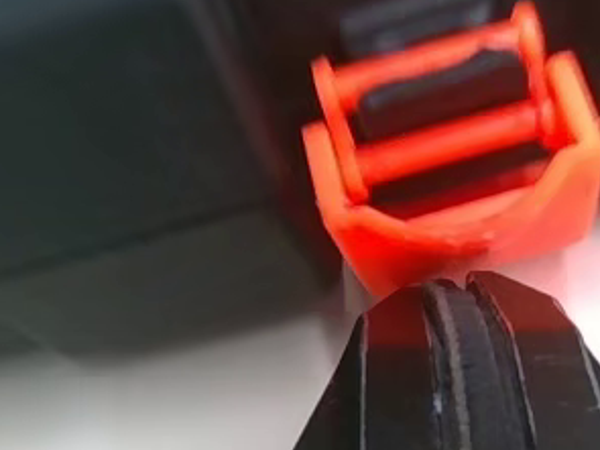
> Say the depth of the case wall at (60, 31).
7.0 centimeters
> Estimate how far from the lens the orange latch at (458, 163) is.
8.1 centimeters
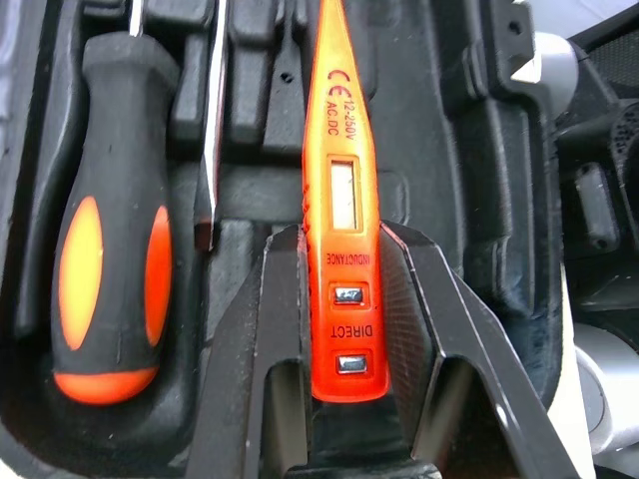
> Say the depth of the screwdriver at (110, 289).
8.3 centimeters
> Estimate how far from the lens the point at (150, 26) is.
10.9 centimeters
